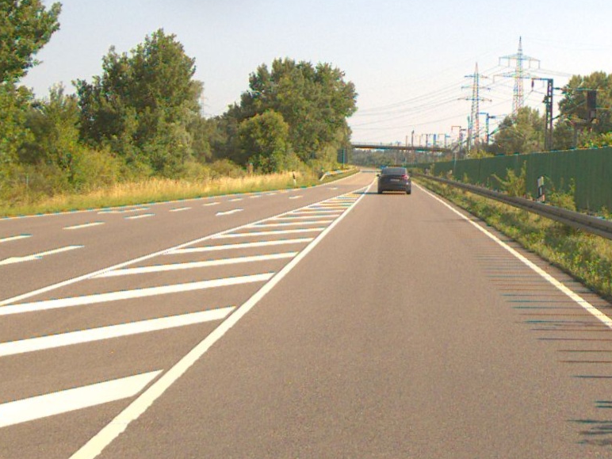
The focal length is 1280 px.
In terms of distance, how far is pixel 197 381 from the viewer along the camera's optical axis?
30.5 feet

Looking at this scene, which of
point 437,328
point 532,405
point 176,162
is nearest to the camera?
point 532,405

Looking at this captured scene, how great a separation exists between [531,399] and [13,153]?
1493 inches

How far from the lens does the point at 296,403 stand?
839 cm

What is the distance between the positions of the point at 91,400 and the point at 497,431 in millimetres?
2688

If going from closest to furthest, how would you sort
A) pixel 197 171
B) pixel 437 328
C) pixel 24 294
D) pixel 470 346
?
pixel 470 346 → pixel 437 328 → pixel 24 294 → pixel 197 171

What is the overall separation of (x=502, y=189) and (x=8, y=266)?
2888 centimetres

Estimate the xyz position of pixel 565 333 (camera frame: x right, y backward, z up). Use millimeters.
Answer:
(2432, -11914, -934)

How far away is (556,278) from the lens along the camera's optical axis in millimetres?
17626

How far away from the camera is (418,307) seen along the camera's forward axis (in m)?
14.0

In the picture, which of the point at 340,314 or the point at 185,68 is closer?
the point at 340,314

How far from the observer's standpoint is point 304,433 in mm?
7422

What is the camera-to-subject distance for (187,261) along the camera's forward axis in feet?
67.1

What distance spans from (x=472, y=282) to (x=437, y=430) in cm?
959

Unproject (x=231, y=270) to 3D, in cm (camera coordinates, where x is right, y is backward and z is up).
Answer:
(-107, -1868, -56)

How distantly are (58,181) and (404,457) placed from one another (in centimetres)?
4351

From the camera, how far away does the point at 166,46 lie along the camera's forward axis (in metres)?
64.8

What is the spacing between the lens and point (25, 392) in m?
8.84

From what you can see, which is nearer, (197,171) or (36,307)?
(36,307)

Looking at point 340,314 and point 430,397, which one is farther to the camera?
point 340,314

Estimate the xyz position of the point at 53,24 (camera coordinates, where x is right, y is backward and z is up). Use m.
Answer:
(-8.26, -42.69, 6.40)

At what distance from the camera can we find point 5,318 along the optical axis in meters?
12.9

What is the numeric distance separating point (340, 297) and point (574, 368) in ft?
18.1
